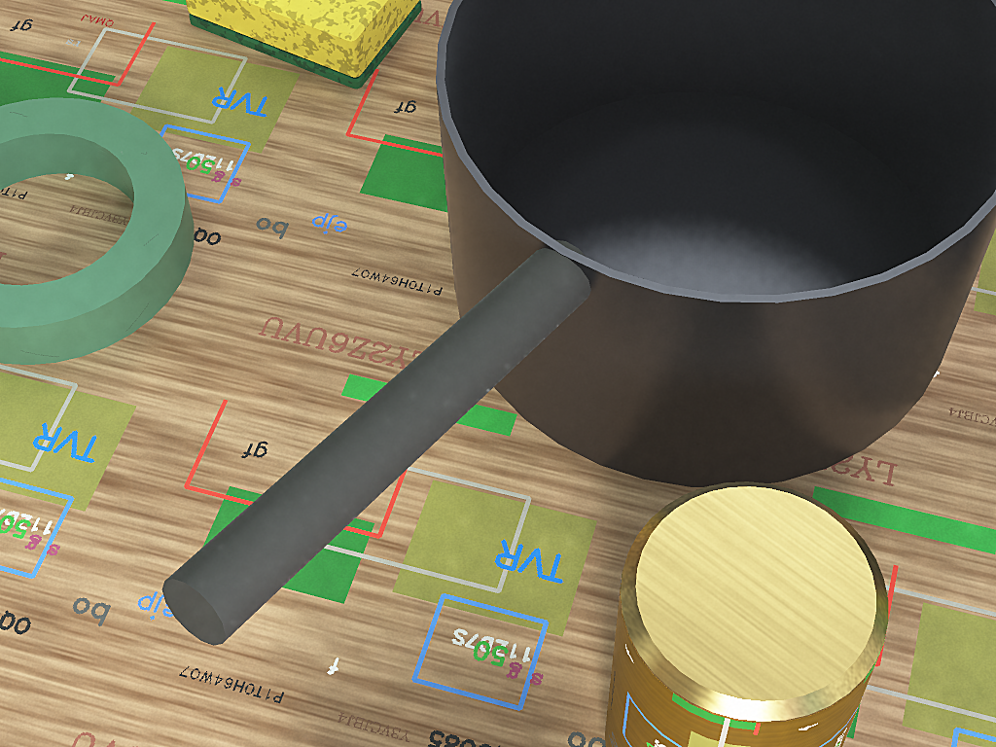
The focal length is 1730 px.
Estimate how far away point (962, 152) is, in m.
0.643
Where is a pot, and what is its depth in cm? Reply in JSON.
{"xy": [680, 198], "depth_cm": 69.3}
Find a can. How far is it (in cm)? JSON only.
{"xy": [744, 623], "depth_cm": 47.0}
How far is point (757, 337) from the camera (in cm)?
54.1
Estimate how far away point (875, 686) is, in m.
0.578
